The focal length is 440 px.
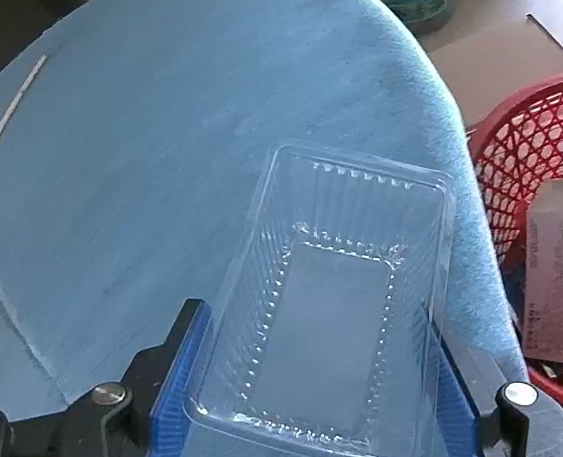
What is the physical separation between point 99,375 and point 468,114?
15.95 inches

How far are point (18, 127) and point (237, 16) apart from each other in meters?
0.308

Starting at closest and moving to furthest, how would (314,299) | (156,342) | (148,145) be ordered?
1. (314,299)
2. (156,342)
3. (148,145)

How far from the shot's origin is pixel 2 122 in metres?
0.487

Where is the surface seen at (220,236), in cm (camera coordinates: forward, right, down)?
(25.1, -3.5, 0.5)

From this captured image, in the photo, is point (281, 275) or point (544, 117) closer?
point (281, 275)

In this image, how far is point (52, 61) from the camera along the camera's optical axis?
0.512 m

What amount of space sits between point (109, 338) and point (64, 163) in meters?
0.194

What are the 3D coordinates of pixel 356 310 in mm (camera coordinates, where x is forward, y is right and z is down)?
(146, 25, 28)

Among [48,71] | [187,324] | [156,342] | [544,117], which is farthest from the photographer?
[48,71]

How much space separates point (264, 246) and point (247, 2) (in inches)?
11.68

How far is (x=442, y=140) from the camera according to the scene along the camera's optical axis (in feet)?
0.716

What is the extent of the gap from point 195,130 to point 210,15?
152 millimetres

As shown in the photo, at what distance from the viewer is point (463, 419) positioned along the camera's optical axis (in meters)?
0.076

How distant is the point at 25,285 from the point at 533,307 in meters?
0.377

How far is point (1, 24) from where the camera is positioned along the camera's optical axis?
114.1 centimetres

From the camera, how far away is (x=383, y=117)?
0.241m

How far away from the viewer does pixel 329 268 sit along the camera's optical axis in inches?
6.05

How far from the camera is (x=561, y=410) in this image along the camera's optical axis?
0.216ft

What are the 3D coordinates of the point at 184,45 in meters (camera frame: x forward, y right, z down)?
(0.372, -0.090, -0.165)

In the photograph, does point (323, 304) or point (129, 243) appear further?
point (129, 243)

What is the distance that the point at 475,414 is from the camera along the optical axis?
72 mm

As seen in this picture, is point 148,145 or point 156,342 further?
point 148,145
